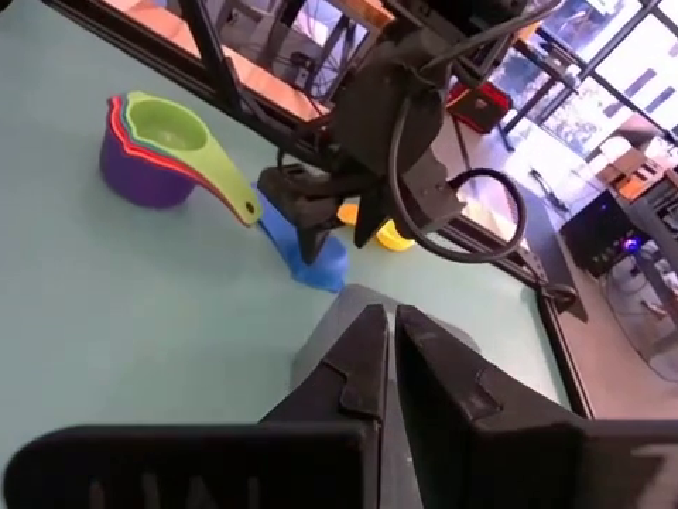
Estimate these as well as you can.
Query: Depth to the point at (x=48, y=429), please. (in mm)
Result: 263 mm
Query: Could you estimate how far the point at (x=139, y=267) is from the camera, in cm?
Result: 36.1 cm
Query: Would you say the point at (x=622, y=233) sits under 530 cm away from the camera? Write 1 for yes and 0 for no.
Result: 1
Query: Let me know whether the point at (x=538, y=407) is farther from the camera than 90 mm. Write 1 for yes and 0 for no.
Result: 0
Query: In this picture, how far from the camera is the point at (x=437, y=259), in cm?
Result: 60.8 cm
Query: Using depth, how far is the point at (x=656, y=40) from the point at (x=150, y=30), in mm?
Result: 4987 mm
